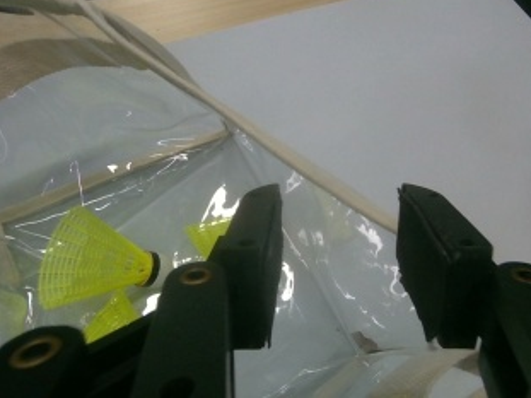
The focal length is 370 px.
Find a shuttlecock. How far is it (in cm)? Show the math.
Position in the image: (86, 258)
Edges: (77, 208), (100, 293)
Size in pixels = √((100 - 77)² + (293 - 208)²) = 88 px
Actual size ≈ 5.8 cm
Depth = focal length · actual size / size in pixels = 370 · 5.8 / 88 = 24.4 cm
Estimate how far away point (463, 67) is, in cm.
50.5
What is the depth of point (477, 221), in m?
0.403
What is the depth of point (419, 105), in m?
0.452
